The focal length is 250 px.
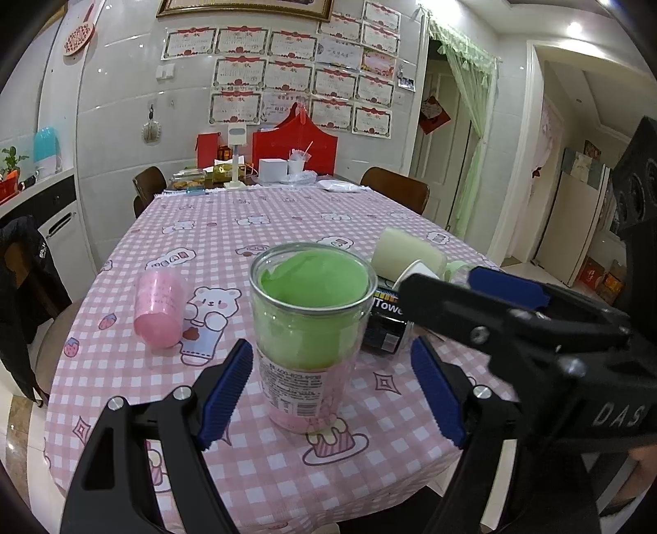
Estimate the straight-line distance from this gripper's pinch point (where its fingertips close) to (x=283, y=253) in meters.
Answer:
0.060

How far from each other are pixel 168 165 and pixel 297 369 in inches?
53.71

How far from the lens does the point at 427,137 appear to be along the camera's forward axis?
2.105 metres

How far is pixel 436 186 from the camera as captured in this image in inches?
88.69

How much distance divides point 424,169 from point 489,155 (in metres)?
0.694

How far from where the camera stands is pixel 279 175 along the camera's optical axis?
0.931 metres

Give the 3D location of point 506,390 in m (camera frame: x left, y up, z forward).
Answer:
(-0.199, -0.131, 0.215)

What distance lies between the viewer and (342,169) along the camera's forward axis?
4.762 feet

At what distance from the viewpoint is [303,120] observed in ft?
3.298

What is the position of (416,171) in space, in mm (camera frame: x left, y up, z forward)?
(-865, 1056, 2330)

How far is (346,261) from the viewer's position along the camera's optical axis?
153 mm

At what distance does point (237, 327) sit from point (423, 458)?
0.230 metres

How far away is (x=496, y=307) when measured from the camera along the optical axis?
0.065 m

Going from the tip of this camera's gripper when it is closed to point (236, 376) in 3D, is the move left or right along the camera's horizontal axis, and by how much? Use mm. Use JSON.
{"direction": "left", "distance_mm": 38}

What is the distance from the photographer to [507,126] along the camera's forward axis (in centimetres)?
153.5

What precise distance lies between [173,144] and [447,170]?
2260 millimetres

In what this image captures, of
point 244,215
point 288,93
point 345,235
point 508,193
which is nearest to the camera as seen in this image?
point 345,235

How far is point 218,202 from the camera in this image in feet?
2.132

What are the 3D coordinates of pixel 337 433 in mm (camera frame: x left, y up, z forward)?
(-5, -128, 177)

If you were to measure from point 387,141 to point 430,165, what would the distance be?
99.4 centimetres

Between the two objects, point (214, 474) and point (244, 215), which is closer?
point (214, 474)

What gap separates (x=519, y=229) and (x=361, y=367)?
8.930 feet

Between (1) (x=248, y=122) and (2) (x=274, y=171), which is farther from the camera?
(1) (x=248, y=122)

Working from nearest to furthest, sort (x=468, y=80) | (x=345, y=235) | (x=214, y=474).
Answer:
(x=214, y=474), (x=345, y=235), (x=468, y=80)

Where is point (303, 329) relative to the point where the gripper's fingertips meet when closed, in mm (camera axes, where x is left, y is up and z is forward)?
(12, 10, -18)

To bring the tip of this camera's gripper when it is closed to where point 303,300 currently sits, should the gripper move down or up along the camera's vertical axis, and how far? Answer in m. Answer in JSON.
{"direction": "up", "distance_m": 0.019}

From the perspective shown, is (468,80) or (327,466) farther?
(468,80)
